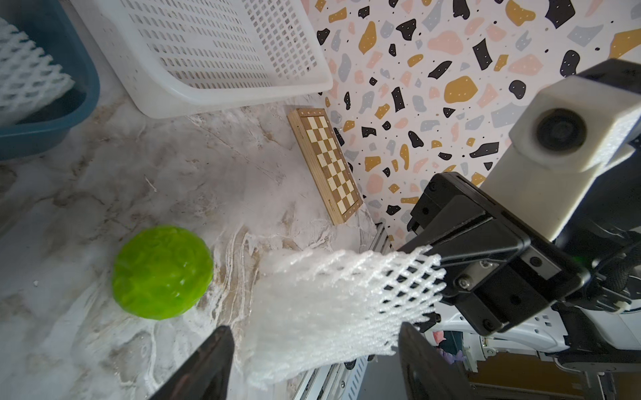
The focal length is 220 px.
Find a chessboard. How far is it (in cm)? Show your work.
Pixel: (314, 135)
Edges: (303, 108), (349, 216)
Apparent size = √((349 − 303)² + (216 − 108)²) = 117 px
True size ≈ 23.4 cm
Depth = focal length × true size / apparent size = 220 × 23.4 / 117 = 44.0 cm
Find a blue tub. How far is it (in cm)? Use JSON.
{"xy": [63, 43], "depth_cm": 16.0}
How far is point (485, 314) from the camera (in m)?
0.15
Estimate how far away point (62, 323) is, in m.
0.17
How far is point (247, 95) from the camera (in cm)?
23.6
